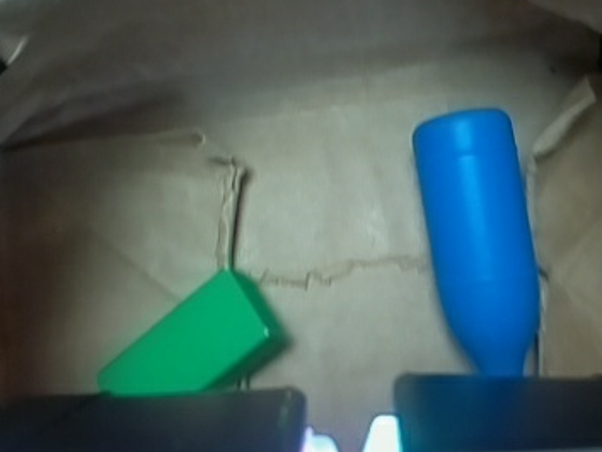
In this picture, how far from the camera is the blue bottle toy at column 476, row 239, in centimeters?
17.8 centimeters.
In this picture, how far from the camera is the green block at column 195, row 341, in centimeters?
18.5 centimeters.
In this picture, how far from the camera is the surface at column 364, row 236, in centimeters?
20.8 centimeters.
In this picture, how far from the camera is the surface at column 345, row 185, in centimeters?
21.1 centimeters.
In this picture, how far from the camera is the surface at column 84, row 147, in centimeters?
21.7 centimeters.
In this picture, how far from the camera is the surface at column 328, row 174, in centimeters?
21.2 centimeters.
